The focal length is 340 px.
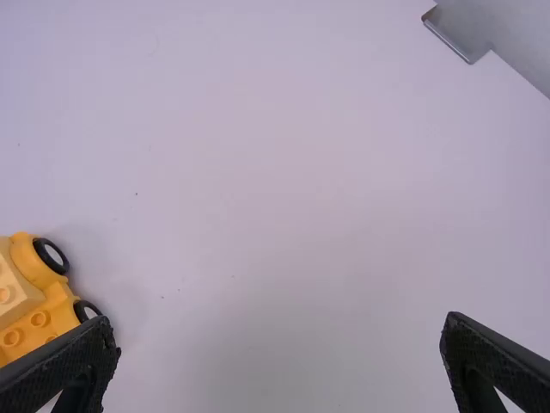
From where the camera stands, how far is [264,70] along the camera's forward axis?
0.27 metres

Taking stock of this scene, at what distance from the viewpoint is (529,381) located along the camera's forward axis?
0.205 feet

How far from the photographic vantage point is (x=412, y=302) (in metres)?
0.23

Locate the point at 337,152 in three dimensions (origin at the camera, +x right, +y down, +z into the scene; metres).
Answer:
(0.047, -0.044, 0.257)

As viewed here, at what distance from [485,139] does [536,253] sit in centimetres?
9.6

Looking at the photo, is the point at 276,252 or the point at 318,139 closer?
the point at 276,252

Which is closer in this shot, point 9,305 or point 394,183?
point 9,305

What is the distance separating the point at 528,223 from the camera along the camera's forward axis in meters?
0.25

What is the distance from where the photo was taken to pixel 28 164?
235 millimetres

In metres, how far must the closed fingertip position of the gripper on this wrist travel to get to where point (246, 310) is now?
0.13

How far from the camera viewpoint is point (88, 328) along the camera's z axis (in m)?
0.08

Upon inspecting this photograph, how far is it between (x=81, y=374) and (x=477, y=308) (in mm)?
242

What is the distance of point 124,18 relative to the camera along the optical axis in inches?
10.92

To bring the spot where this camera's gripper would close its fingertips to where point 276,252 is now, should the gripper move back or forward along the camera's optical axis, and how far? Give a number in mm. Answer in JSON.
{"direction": "forward", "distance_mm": 136}

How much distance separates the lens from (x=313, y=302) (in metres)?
0.22

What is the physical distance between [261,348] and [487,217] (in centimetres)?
19.2

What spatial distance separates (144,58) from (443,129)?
24.7 cm

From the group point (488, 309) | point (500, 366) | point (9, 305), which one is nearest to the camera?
point (500, 366)

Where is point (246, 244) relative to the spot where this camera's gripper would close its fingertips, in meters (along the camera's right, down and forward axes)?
(-0.021, -0.011, 0.136)

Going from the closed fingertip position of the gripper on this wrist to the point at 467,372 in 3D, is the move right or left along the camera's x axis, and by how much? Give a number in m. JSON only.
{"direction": "right", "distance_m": 0.047}

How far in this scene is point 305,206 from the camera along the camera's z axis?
243mm

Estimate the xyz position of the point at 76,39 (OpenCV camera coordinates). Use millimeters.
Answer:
(-161, -137, 268)

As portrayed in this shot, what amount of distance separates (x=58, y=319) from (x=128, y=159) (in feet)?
0.37

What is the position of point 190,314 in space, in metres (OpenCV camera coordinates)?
(-0.055, 0.066, 0.215)

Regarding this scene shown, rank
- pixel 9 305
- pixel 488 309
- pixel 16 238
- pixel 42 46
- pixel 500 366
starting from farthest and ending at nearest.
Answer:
pixel 42 46 → pixel 488 309 → pixel 16 238 → pixel 9 305 → pixel 500 366

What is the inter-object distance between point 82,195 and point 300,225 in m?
0.15

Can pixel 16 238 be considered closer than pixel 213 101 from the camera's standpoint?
Yes
